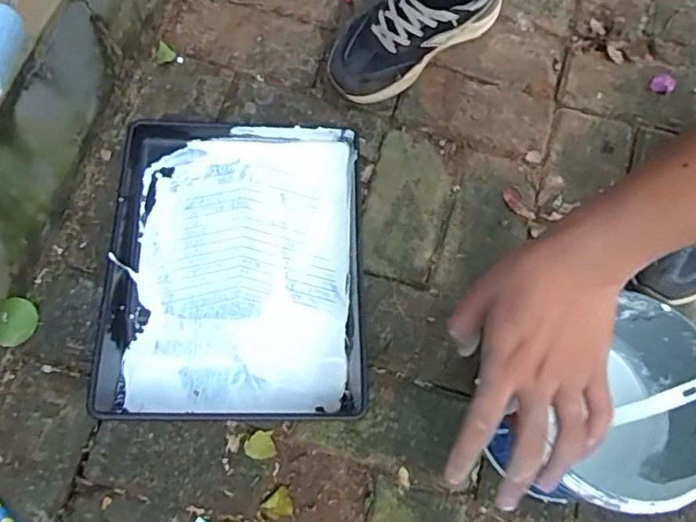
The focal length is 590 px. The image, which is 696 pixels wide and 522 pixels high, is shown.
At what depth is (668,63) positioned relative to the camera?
832 mm

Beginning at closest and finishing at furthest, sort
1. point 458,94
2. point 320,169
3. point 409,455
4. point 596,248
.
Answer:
point 596,248
point 409,455
point 320,169
point 458,94

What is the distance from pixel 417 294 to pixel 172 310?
29.0cm

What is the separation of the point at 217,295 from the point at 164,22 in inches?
15.94

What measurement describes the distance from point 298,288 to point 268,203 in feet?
0.376

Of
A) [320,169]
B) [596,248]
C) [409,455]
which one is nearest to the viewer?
[596,248]

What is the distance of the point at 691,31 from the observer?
2.789 ft

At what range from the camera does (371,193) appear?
771 millimetres

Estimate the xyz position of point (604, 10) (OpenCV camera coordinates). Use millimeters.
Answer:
(375, -366, 868)

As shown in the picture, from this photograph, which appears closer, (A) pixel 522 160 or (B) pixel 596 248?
(B) pixel 596 248

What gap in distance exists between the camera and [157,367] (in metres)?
0.673

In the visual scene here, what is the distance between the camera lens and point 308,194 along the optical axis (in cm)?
73.7

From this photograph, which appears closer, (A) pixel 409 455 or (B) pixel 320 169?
(A) pixel 409 455

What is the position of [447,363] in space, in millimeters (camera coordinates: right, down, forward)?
(117, 120, 696)

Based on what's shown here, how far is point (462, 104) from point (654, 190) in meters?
0.529

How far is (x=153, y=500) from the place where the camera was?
0.656 meters

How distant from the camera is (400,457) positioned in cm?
67.1

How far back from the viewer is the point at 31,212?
0.672 metres

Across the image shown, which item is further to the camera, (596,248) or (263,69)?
(263,69)

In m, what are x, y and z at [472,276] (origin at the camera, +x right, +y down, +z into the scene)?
(0.154, 0.019, 0.737)

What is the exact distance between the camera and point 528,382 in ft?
1.184

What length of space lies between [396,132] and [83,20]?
39.9cm

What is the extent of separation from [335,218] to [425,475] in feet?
1.034
